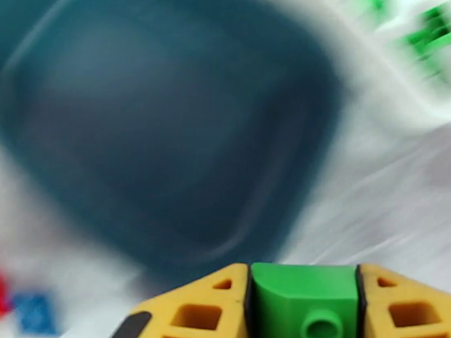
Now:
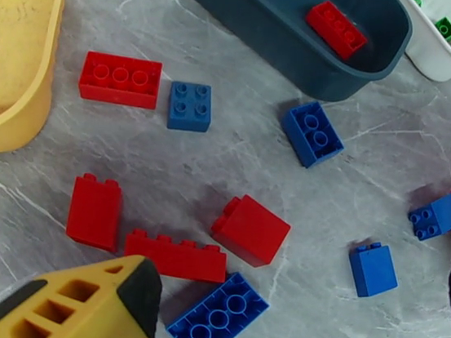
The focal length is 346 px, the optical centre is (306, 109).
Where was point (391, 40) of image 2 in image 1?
[313, 119]
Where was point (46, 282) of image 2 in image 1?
on the gripper
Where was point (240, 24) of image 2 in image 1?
[48, 183]
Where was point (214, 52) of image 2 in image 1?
[44, 219]
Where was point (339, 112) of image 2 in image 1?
hidden
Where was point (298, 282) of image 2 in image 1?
out of view
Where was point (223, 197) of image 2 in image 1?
out of view
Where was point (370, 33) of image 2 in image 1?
[284, 92]
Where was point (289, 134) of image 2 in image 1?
hidden
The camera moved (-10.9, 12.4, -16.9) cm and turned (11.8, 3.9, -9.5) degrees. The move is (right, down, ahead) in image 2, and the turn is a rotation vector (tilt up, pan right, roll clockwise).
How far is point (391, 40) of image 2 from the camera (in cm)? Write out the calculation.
Match in image 1: (313, 119)
Lens distortion: small
Corrected for the turn = (313, 119) rotated by (-11.8, -3.9, 9.5) degrees = (281, 191)
Shift in y = 191 - 40 = 151 px
Pixels from centre = 191 - 109 = 82 px
Depth = (focal length · move down - pixels from centre · move ahead) / shift = (346 · 12.4 - 82 · (-16.9)) / 151 = (4290.4 - (-1385.8)) / 151 = 5676.2 / 151 = 37.6 cm
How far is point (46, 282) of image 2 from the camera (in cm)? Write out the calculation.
Match in image 1: it moves with the camera, so can't triangulate
Estimated depth ≈ 6.0 cm
